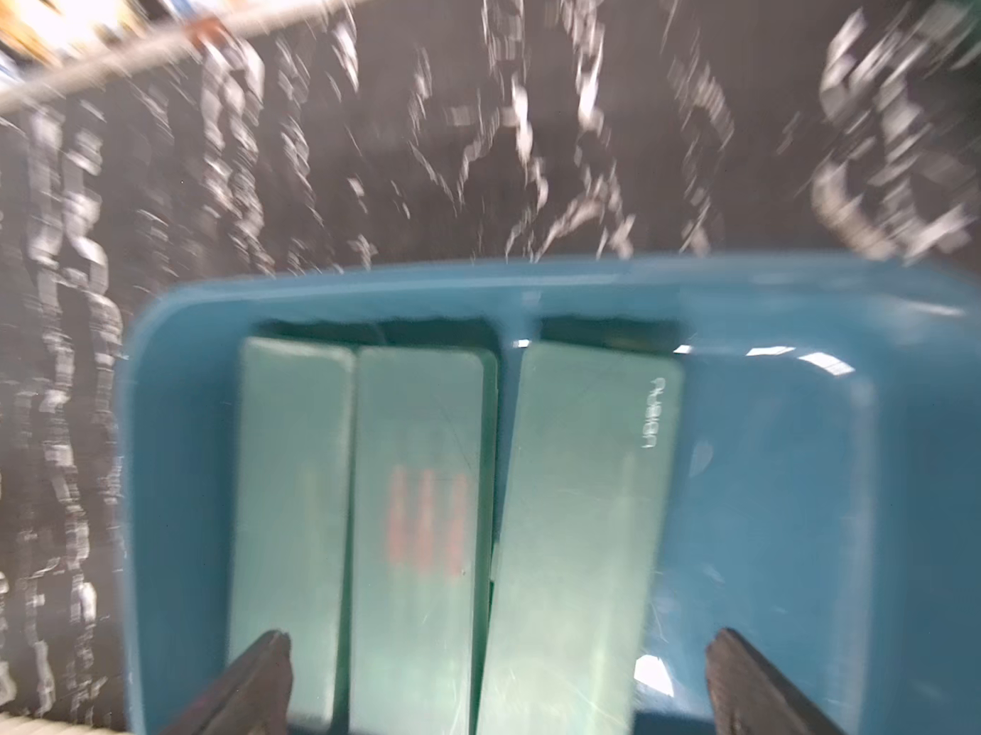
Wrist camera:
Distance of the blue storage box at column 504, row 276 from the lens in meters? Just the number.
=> 0.174
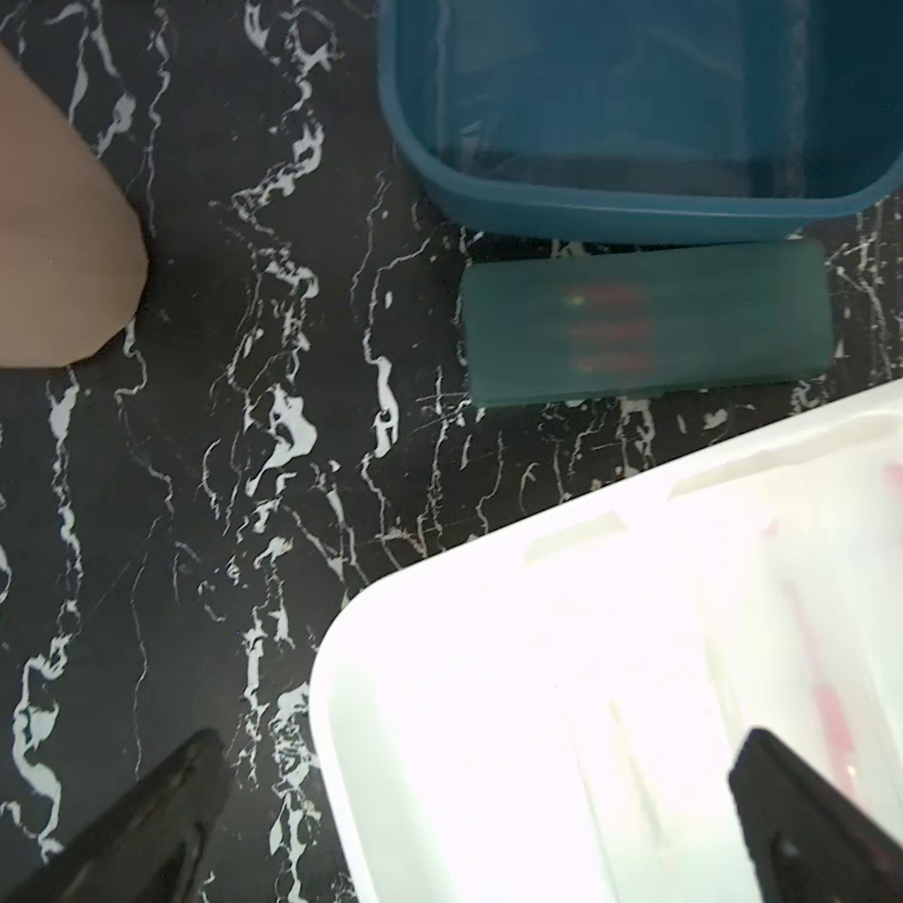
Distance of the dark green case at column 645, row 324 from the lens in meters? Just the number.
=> 0.276
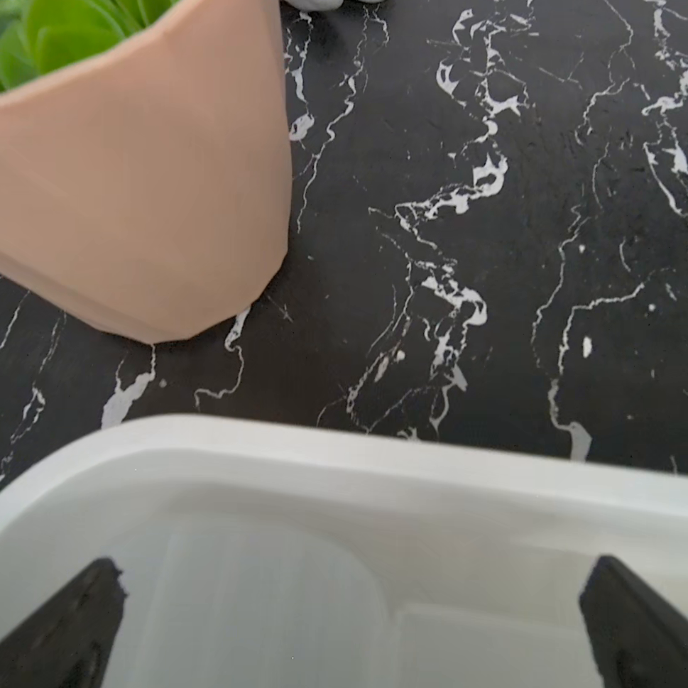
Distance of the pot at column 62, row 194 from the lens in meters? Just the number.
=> 0.112
